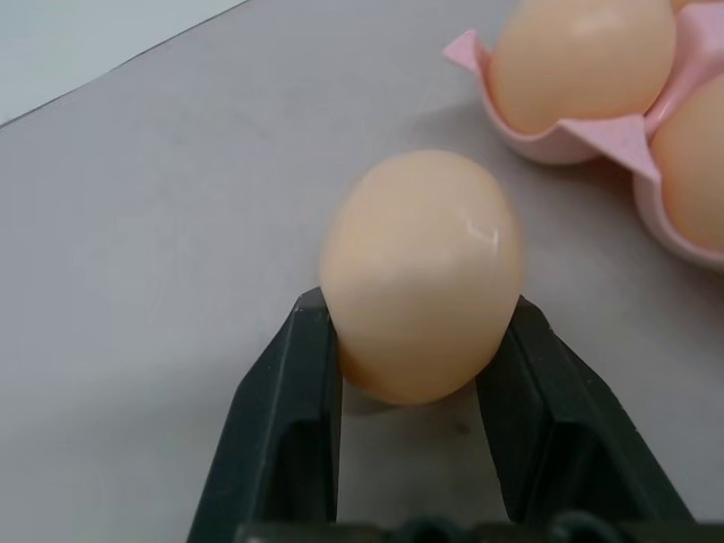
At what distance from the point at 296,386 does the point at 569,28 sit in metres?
0.082

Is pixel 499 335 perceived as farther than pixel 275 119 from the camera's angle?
No

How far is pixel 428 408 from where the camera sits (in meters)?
0.083

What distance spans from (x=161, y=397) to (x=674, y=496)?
0.308ft

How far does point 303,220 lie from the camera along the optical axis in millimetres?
117

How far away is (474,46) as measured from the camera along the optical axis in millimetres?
105

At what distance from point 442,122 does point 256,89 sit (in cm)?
6.1

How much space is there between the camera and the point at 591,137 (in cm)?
8.6

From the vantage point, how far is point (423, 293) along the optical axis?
0.225 feet

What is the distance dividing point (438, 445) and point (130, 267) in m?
0.088

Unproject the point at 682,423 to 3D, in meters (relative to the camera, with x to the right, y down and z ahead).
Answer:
(0.060, 0.028, 0.082)

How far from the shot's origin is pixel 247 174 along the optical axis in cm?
12.6

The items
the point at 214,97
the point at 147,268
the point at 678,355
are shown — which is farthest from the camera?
the point at 214,97

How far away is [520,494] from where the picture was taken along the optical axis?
6.7 cm

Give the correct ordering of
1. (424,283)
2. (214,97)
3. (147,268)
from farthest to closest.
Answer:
(214,97), (147,268), (424,283)

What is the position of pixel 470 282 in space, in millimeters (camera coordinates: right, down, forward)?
(17, 1, 69)

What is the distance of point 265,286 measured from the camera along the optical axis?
0.109 m

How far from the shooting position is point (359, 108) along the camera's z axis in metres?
0.131

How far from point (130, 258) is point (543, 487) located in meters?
0.108

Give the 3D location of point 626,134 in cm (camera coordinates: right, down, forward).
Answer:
(5.1, -2.7, 8.5)

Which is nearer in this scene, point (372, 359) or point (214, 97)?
point (372, 359)

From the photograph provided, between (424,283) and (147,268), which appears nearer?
(424,283)

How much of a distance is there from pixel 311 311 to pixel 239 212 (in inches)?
2.10
